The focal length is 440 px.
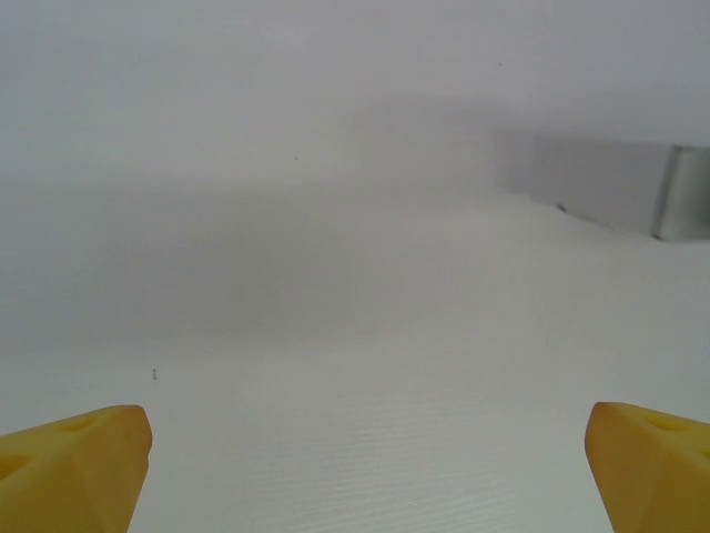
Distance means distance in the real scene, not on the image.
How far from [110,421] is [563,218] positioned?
334mm

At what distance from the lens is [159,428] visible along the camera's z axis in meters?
0.226

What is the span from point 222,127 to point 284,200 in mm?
68

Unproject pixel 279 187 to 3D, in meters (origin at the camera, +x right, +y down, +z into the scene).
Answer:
(-0.048, -0.053, 0.290)

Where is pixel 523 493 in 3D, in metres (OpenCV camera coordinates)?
(0.101, 0.134, 0.255)

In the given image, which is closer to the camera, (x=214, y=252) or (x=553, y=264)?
(x=214, y=252)

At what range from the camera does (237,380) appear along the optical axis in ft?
0.797

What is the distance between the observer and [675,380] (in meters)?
0.305

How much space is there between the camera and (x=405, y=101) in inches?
13.35

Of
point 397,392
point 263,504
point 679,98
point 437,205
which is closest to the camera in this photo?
point 263,504

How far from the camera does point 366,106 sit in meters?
0.329

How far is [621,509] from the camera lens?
8.1cm

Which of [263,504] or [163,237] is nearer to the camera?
[263,504]

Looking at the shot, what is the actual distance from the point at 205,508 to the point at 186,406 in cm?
5.1

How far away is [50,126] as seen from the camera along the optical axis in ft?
0.881

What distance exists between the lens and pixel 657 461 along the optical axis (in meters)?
0.072

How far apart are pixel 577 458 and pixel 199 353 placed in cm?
23.9
